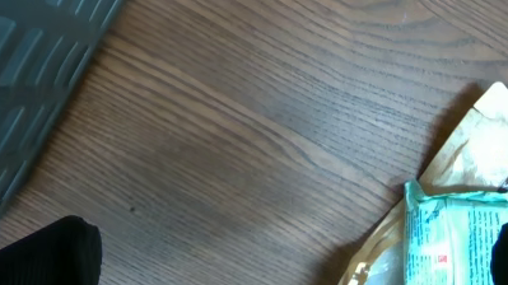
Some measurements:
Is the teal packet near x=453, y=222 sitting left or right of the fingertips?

right

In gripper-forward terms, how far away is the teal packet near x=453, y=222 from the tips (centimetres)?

about 12.0 centimetres

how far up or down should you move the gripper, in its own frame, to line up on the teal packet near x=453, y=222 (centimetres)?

down 10.7 centimetres

